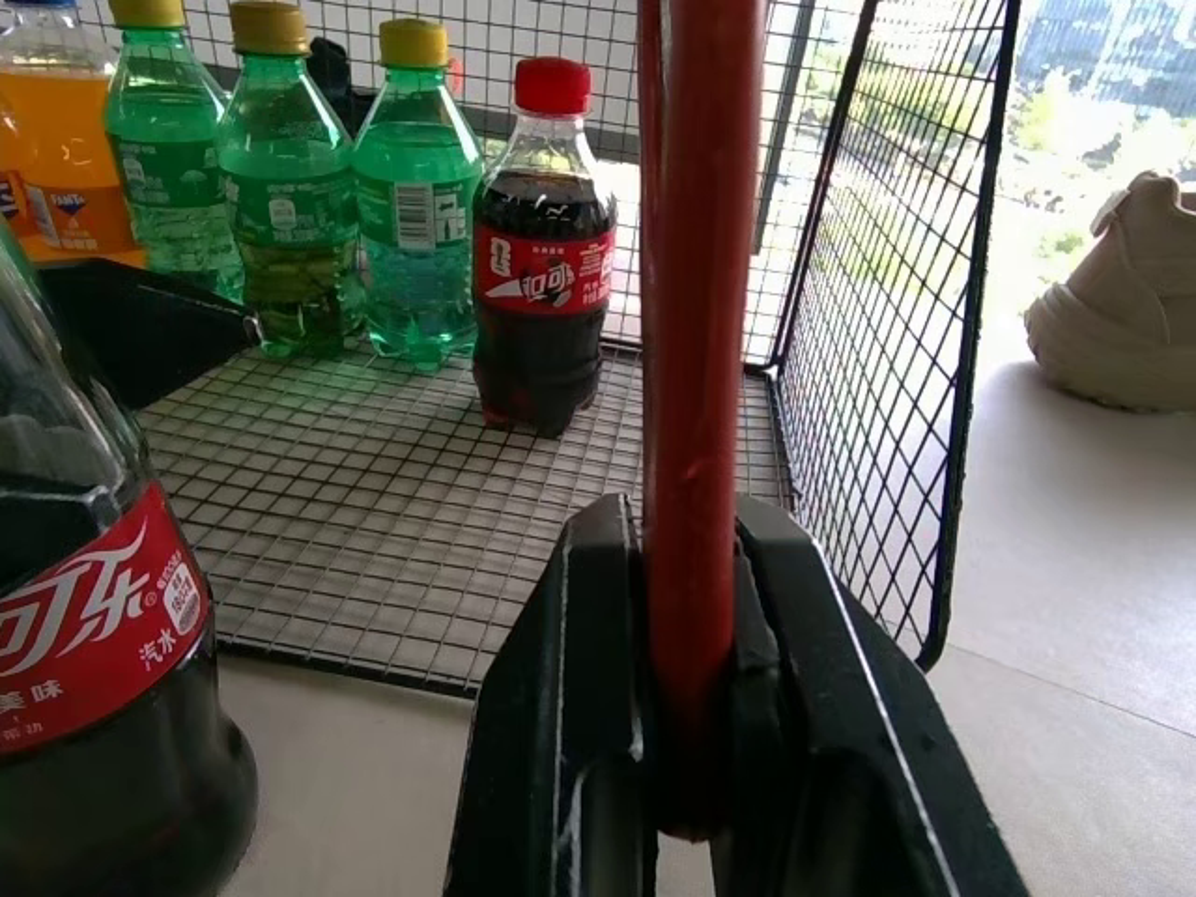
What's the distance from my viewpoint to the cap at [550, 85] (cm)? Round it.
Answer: around 27 cm
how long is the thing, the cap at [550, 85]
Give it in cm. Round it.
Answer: around 3 cm
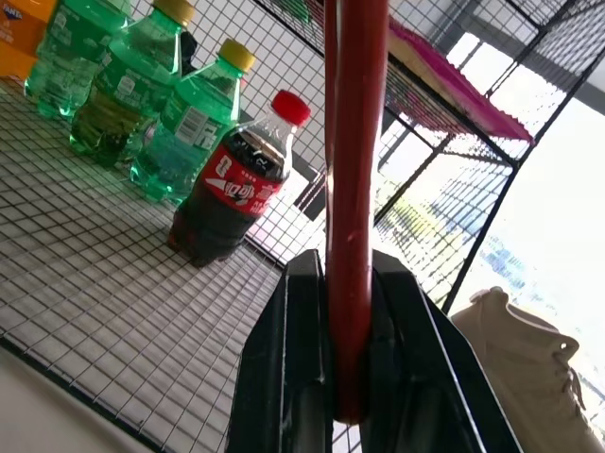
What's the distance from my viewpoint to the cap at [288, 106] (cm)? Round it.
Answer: around 27 cm
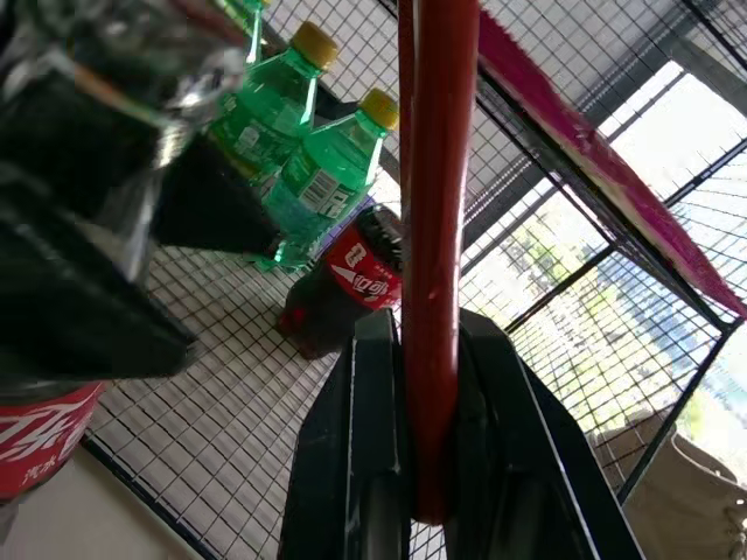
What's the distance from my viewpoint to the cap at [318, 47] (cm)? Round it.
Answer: around 29 cm
